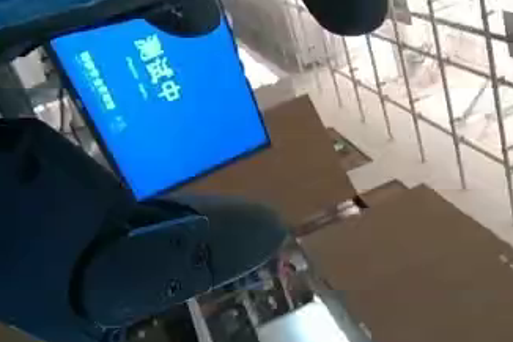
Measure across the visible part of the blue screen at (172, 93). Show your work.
Real size ~ 35.5 cm
Edge pixels: (88, 123), (242, 69)
Apparent size = sqrt((242 - 88)**2 + (123 - 69)**2) = 163 px
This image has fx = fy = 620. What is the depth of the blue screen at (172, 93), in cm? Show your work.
Distance = focal length * real size / apparent size = 620 * 35.5 / 163 = 135.0 cm
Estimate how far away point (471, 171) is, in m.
4.413
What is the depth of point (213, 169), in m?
1.442
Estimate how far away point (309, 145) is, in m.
4.583
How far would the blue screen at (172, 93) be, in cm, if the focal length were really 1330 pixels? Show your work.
Distance = focal length * real size / apparent size = 1330 * 35.5 / 163 = 289.7 cm
